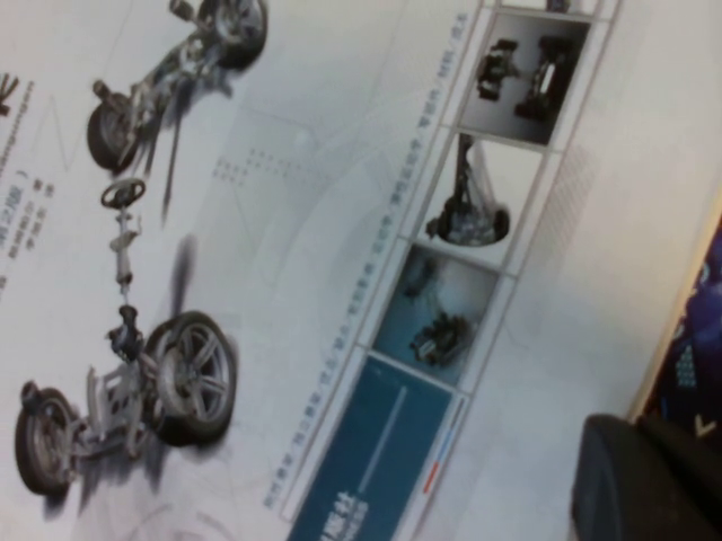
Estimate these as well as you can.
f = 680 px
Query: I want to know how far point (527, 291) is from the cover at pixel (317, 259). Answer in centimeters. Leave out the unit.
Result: 5.4
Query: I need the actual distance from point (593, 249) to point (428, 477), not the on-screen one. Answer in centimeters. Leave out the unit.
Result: 6.0
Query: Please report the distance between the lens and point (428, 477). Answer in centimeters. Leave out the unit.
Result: 14.9
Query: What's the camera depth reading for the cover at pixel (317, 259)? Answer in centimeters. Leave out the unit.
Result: 17.2
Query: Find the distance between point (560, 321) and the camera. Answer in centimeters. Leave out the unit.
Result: 14.3
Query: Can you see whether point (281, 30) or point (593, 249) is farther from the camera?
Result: point (281, 30)
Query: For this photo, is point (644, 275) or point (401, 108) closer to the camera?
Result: point (644, 275)
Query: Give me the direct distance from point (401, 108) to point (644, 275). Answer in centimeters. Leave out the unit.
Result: 7.1
